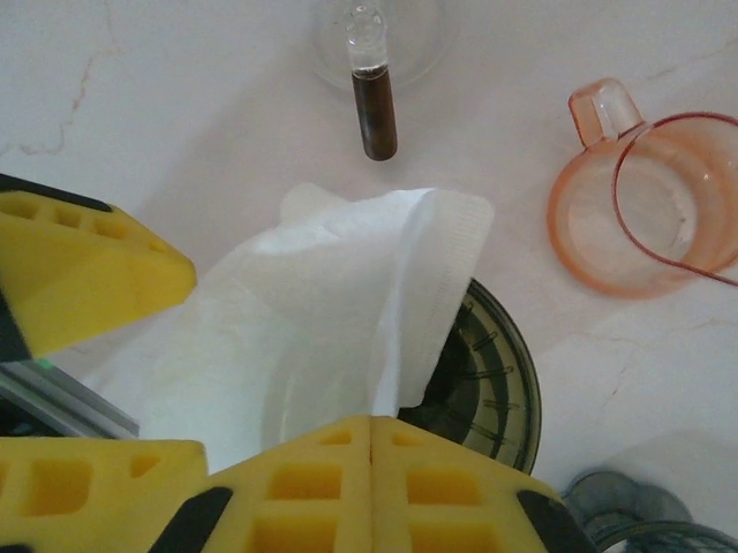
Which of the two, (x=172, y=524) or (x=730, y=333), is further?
(x=730, y=333)

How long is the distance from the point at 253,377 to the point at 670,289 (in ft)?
0.904

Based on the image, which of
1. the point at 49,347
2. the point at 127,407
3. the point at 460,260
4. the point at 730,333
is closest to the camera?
the point at 460,260

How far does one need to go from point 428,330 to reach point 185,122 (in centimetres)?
30.5

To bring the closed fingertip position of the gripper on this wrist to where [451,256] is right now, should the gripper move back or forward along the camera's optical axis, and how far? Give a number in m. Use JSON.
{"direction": "forward", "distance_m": 0.036}

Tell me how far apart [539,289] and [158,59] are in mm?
339

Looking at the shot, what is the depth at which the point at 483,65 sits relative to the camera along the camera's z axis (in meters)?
0.316

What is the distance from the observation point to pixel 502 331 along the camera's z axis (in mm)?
143

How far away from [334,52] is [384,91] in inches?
4.39

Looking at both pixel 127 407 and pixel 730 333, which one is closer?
pixel 730 333

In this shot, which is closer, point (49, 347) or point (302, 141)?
point (49, 347)

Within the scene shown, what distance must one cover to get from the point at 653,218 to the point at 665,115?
0.225ft

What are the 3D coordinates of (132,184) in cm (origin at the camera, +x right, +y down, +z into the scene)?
(-18.6, -7.3, 35.6)

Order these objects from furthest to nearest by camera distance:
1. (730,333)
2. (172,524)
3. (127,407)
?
1. (127,407)
2. (730,333)
3. (172,524)

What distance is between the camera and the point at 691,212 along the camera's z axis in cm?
29.0

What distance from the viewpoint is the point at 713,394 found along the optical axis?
0.933 ft

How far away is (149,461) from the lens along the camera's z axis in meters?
0.094

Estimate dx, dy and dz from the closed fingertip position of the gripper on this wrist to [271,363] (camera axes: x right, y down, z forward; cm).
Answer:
(-3.2, -0.6, 5.2)

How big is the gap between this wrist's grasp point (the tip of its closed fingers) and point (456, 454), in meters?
0.025

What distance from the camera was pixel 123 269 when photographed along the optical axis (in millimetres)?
145

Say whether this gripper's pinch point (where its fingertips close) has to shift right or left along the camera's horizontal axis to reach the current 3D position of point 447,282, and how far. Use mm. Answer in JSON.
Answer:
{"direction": "right", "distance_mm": 22}

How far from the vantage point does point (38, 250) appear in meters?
0.133

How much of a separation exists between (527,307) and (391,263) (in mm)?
199

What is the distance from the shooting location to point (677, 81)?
11.61 inches

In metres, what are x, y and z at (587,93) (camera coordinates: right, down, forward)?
(0.123, -0.102, 0.251)

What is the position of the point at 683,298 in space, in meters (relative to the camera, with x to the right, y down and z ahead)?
(0.204, 0.014, 0.289)

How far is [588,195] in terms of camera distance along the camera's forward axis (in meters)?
0.301
